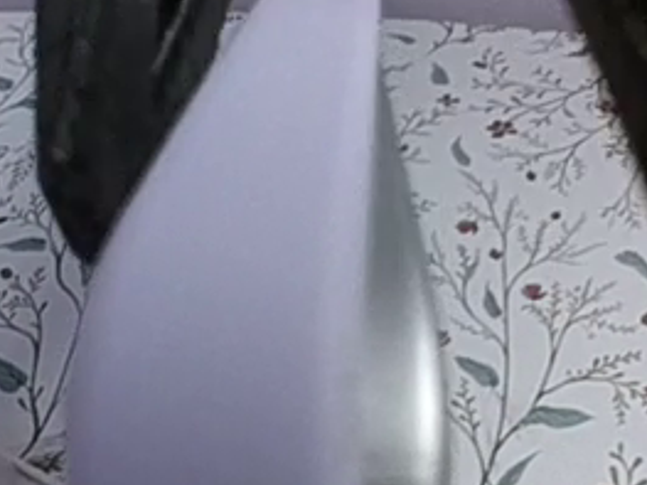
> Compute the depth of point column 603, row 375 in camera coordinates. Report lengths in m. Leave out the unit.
0.35
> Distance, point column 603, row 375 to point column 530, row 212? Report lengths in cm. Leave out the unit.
12
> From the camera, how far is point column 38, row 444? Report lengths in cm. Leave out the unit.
34
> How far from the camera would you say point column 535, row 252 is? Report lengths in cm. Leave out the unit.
42
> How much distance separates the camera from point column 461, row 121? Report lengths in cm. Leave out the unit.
51
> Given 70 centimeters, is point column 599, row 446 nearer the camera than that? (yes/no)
yes
